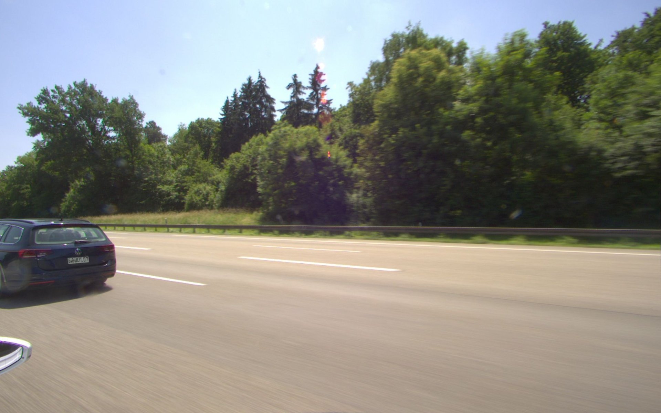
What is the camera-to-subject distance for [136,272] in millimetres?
6102

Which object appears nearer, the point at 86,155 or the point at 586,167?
the point at 586,167

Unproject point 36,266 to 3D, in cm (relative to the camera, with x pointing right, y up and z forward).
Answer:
(-468, -82, 538)

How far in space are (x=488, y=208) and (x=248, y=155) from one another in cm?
3382

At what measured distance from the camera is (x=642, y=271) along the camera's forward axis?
8723 mm

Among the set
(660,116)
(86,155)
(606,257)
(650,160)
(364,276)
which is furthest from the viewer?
(86,155)

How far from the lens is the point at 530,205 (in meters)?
20.6

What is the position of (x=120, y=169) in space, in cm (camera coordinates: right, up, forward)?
(-3441, 674, 5529)

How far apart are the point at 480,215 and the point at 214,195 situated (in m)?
37.0

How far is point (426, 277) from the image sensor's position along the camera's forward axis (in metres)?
8.20

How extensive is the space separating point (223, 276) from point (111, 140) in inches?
2791

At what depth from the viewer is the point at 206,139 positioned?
7885 centimetres

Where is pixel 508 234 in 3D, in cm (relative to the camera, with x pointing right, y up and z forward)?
(882, -104, 1682)

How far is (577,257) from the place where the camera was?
11.6m

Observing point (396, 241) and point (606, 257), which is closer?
point (606, 257)

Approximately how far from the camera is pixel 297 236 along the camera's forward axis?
2315 centimetres

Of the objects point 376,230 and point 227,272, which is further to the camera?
point 376,230

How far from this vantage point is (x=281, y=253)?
13.2 m

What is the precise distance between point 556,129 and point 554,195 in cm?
450

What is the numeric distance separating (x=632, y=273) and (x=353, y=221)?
19305 millimetres

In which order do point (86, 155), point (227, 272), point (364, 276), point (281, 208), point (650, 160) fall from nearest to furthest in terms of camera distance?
point (364, 276), point (227, 272), point (650, 160), point (281, 208), point (86, 155)

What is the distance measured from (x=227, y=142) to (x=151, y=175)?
18.3 meters

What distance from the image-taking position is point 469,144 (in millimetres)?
21647
